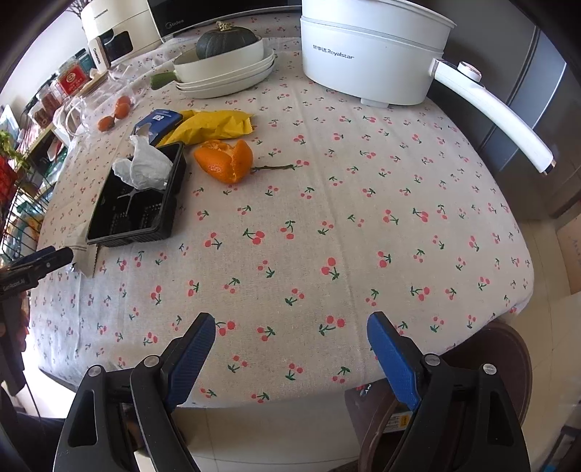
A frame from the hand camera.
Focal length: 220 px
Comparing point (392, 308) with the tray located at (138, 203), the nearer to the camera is point (392, 308).
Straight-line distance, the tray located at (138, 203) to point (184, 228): 2.9 in.
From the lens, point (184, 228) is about 7.5 in away.
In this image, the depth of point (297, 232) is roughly 7.0 in.
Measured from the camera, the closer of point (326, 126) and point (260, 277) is point (260, 277).
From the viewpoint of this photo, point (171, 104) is 11.0 in away.
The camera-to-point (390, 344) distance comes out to 3.2 in.
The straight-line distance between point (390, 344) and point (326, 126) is 9.5 in.
